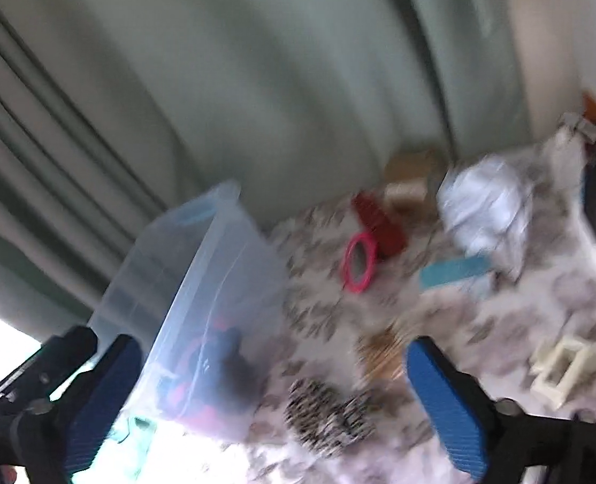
which is nearer, point column 420, row 208 or the teal card near column 452, row 274
1) the teal card near column 452, row 274
2) point column 420, row 208
Answer: 1
which is nearer, point column 123, row 85 or point column 149, row 472
1) point column 149, row 472
2) point column 123, row 85
Answer: 1
which is nearer, point column 426, row 40 or point column 308, row 232
1) point column 426, row 40
2) point column 308, row 232
Answer: 1
